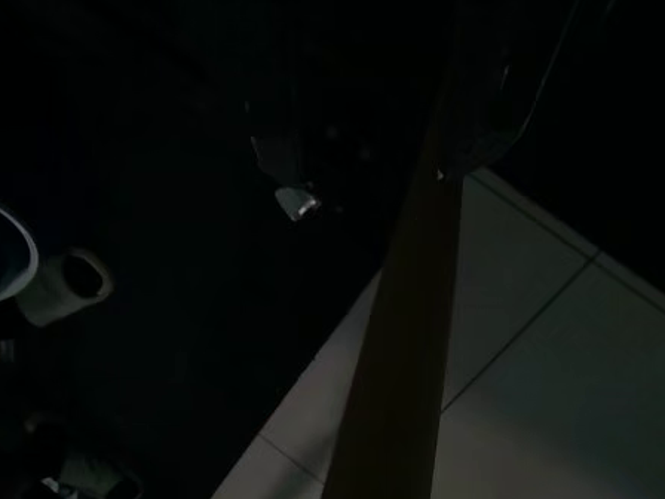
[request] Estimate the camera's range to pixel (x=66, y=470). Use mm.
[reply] 1012 millimetres
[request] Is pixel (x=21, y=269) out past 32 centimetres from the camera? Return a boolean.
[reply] true
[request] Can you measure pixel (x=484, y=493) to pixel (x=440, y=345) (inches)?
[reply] 29.8 inches
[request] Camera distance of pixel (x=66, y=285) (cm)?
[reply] 88.4 centimetres
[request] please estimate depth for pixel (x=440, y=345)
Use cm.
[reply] 19.0 centimetres
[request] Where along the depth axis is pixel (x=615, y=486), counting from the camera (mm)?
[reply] 780 millimetres
